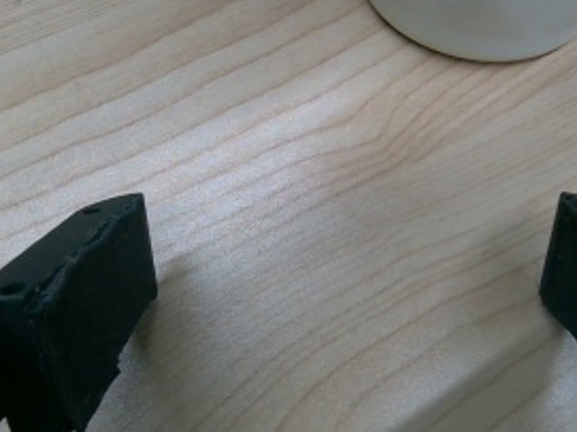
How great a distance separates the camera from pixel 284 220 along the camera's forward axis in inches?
4.10

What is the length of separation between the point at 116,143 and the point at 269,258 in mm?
49

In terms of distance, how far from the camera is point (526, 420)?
0.273 ft

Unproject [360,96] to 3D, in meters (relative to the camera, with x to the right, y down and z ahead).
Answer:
(0.019, -0.031, 0.118)

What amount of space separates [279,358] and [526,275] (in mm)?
55

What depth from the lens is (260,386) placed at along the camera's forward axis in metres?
0.09

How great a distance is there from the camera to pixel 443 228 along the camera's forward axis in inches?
3.99

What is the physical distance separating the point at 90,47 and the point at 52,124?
0.03 m

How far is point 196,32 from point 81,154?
4.6 cm

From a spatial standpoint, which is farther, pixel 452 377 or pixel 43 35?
pixel 43 35

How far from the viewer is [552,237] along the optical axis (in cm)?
8.2

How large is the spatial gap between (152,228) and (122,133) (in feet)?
0.09

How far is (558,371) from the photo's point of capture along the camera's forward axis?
8.7 cm

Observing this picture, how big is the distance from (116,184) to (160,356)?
42 millimetres

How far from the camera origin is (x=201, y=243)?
0.10m

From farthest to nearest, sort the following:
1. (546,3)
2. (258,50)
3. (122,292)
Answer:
1. (258,50)
2. (546,3)
3. (122,292)

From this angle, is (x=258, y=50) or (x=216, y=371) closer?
(x=216, y=371)

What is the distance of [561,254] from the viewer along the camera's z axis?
0.08 metres

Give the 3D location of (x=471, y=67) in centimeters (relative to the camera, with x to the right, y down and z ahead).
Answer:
(4.9, -4.0, 12.1)

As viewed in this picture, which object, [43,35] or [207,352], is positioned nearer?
[207,352]

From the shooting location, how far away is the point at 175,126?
11.7 cm

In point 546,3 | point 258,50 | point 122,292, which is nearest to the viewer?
point 122,292

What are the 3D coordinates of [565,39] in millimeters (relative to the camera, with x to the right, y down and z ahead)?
(74, -47, 119)
